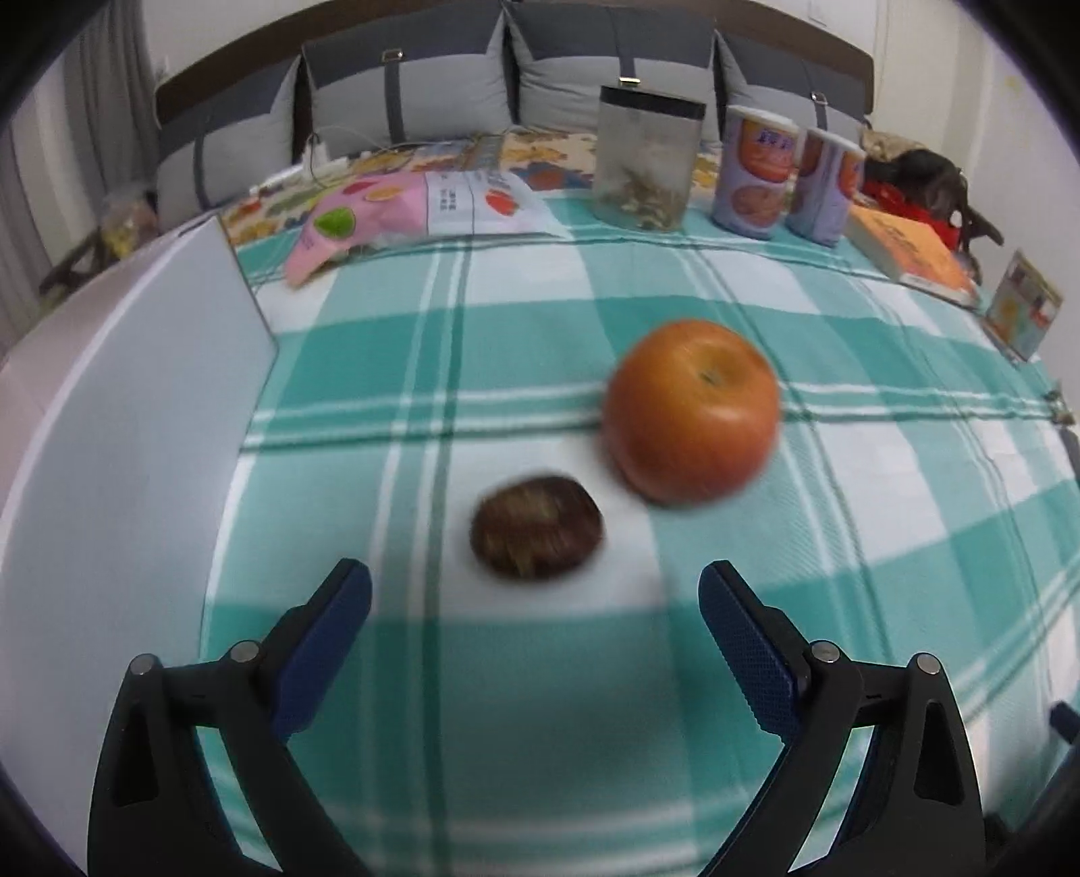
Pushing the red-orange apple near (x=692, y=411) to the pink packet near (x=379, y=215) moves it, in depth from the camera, farther
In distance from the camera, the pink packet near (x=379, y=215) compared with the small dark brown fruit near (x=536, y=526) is farther.
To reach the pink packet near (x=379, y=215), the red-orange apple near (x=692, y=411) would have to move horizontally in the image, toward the left.
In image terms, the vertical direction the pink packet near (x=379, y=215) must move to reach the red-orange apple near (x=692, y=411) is down.
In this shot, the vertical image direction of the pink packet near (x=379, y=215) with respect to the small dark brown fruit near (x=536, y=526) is up.
